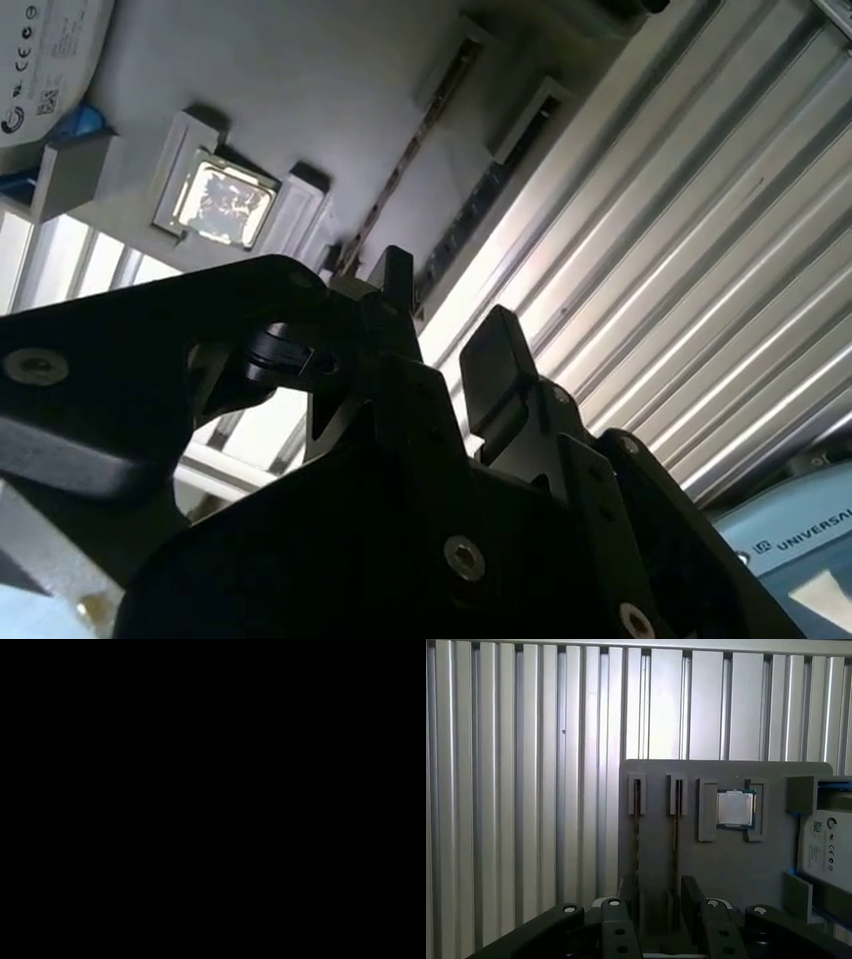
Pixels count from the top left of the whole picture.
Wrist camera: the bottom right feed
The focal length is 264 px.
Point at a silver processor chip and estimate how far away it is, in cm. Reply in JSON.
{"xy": [735, 808], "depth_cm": 24.1}
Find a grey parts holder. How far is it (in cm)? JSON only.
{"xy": [725, 866], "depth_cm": 25.2}
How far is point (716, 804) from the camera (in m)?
0.241
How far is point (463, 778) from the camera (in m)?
0.248
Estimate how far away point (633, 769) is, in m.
0.244
